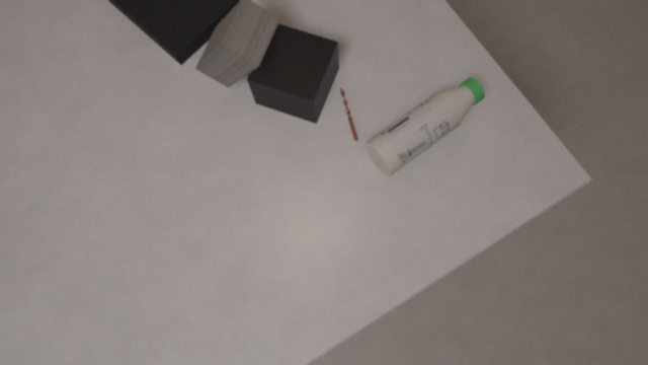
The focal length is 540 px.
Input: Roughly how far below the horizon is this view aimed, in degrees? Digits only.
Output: 73
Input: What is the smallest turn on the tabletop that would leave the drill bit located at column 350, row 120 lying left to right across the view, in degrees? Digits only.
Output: 76
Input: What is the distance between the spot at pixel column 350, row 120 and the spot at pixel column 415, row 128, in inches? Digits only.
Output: 3.4
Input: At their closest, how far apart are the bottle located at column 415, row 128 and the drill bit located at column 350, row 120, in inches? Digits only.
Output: 0.8
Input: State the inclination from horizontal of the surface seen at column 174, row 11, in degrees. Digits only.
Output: 0
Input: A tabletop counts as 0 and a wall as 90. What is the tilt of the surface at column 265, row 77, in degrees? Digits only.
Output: 0
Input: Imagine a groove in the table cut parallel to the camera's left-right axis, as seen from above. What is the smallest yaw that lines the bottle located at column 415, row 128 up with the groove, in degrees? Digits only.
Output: 36
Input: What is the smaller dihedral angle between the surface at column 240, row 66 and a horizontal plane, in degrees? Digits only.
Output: 90
